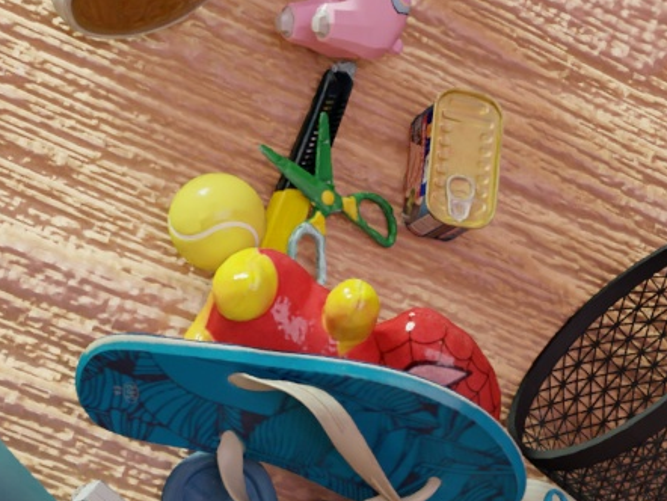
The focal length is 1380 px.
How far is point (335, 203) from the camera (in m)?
0.955
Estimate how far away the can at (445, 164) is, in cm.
98.5
